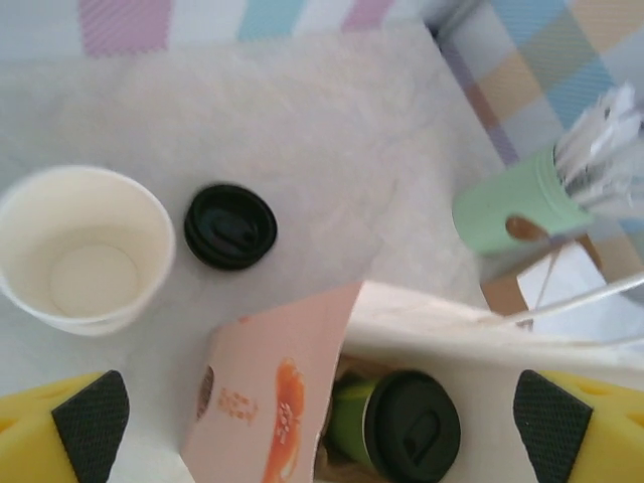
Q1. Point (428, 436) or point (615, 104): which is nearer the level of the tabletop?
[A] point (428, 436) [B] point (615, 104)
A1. [A]

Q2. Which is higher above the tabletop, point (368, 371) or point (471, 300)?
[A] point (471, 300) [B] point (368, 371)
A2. [B]

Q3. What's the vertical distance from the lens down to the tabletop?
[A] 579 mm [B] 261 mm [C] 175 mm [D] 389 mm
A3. [D]

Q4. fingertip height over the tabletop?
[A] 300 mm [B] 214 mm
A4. [A]

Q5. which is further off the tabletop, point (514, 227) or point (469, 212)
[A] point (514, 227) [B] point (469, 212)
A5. [A]

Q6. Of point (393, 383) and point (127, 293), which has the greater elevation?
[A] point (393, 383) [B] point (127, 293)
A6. [A]

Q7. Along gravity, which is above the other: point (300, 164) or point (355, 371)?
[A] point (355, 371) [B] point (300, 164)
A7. [A]

